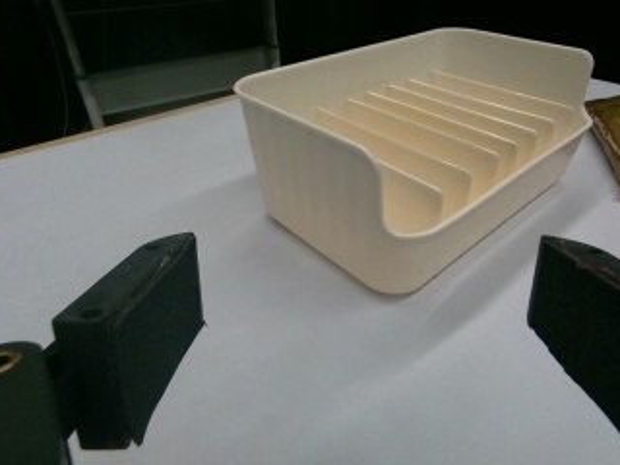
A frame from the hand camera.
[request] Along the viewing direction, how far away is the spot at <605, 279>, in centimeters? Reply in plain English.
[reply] Looking through the camera, the spot at <605, 279> is about 7.4 cm away.
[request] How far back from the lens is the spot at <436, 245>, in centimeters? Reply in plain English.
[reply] The z-distance from the camera to the spot at <436, 245> is 21.8 cm.
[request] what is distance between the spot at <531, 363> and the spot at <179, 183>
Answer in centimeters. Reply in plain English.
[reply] The 3D distance between the spot at <531, 363> and the spot at <179, 183> comes to 27.7 cm.
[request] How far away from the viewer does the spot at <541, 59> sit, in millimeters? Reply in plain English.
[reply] Seen from the camera, the spot at <541, 59> lies at a depth of 313 mm.
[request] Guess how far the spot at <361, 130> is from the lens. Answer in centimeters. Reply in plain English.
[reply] The range from the camera to the spot at <361, 130> is 27.9 cm.
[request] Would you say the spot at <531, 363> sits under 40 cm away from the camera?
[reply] Yes
